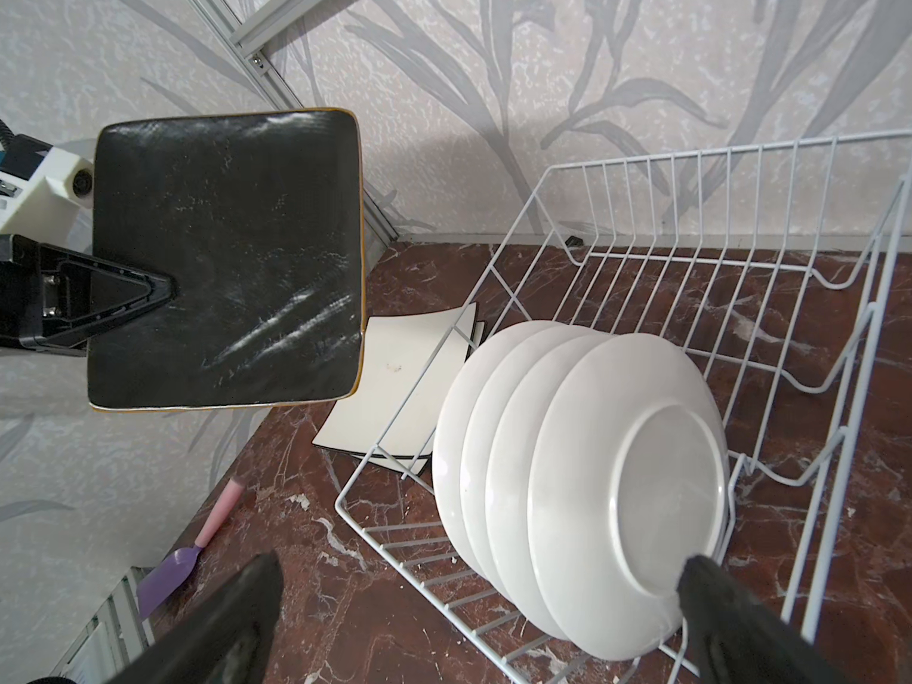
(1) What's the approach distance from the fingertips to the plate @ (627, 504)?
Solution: 0.104 metres ahead.
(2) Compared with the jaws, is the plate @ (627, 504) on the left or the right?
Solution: Right, that's it.
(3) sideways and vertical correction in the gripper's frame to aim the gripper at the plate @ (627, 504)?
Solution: It's 0.089 metres right and 0.093 metres down.
